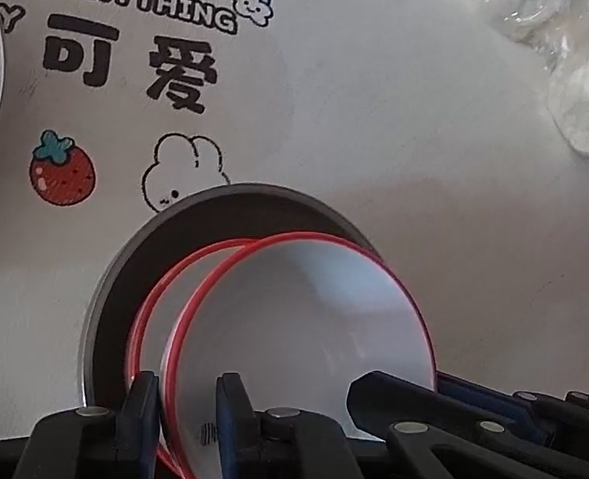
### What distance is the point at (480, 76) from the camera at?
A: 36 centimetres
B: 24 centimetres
A

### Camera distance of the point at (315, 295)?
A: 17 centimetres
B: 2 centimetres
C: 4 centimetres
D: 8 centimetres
A

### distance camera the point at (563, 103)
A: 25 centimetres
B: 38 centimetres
B

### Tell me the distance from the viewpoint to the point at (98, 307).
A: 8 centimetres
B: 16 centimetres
B

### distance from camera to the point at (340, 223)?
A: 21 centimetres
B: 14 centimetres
A

